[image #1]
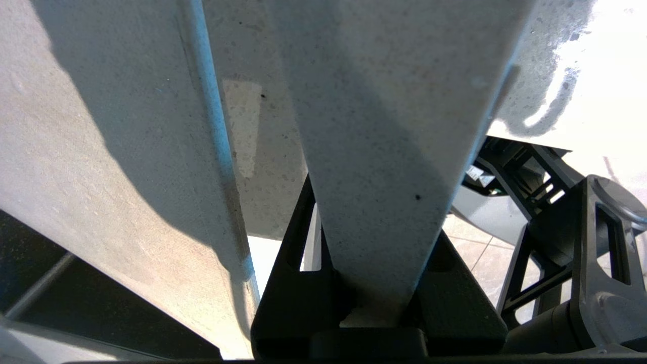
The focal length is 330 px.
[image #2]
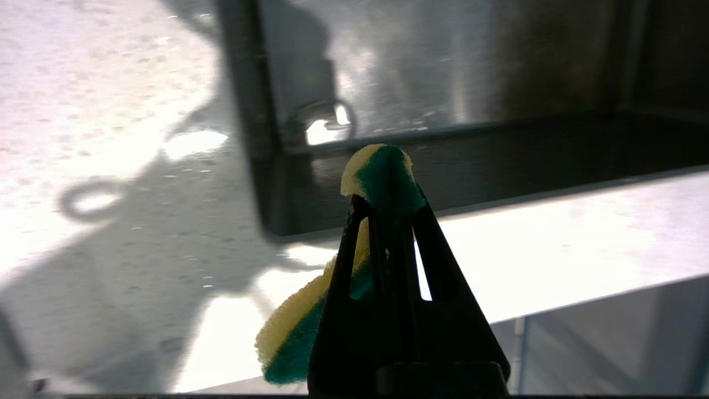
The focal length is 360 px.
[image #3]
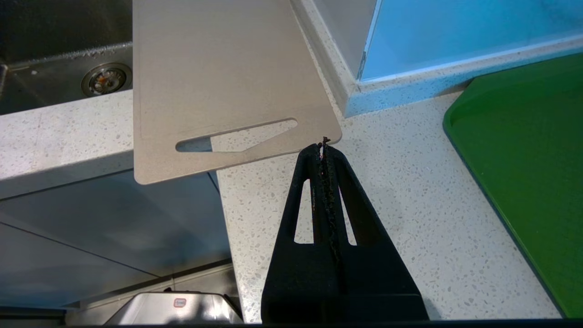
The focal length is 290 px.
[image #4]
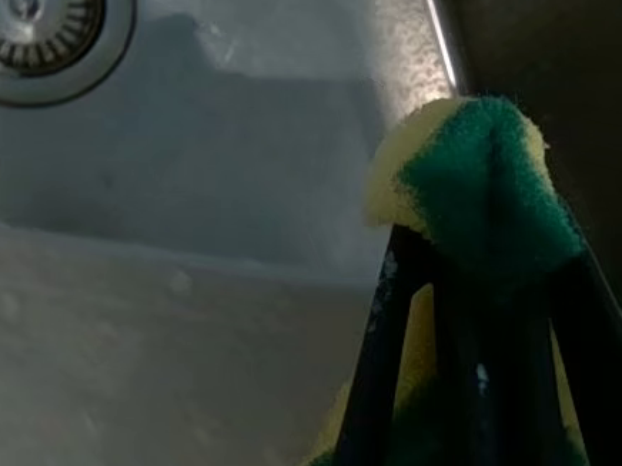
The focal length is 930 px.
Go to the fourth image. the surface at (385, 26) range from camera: 23 in
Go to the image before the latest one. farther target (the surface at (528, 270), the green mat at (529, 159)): the green mat at (529, 159)
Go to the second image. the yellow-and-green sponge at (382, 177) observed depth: 5 in
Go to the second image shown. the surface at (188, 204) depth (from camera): 8 in
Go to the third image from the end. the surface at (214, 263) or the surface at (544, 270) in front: the surface at (214, 263)
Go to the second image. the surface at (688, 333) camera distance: 18 in
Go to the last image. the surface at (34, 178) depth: 21 in
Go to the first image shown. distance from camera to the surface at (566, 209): 25 in
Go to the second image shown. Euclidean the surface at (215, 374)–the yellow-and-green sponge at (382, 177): 8 in
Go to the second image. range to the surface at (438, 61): 16 in
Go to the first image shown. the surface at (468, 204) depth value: 39 in
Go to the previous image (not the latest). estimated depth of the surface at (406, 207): 13 in
